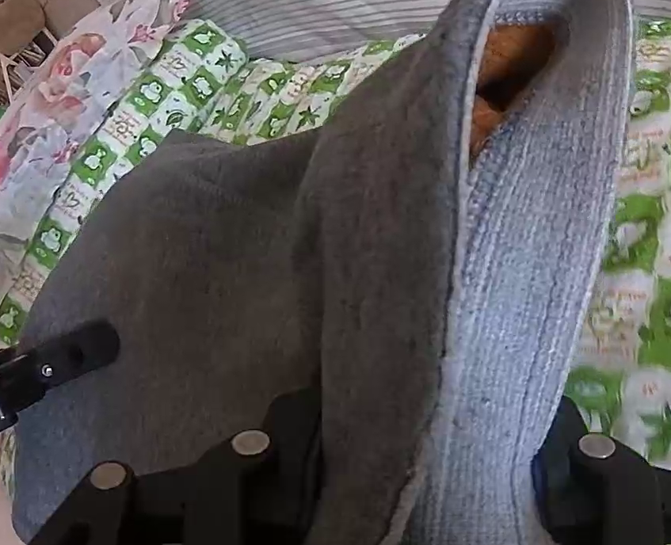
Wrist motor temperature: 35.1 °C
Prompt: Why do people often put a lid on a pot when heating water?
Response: A lid keeps heat in, so the water boils faster and uses less energy.

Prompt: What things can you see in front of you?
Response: I can see grey fabric with a ribbed band, black gripper parts, green-and-white patterned bedding, and a pink floral cloth.

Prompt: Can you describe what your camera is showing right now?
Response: I see a dark grey piece of fabric with a lighter ribbed band held up by black gripper parts, above a bed covered in green-and-white patterned cloth.

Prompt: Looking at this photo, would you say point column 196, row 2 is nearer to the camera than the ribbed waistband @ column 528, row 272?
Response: no

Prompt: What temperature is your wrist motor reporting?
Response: My wrist motor is reporting 35.1 °C.

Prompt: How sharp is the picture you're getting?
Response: Slightly soft, but clear enough.

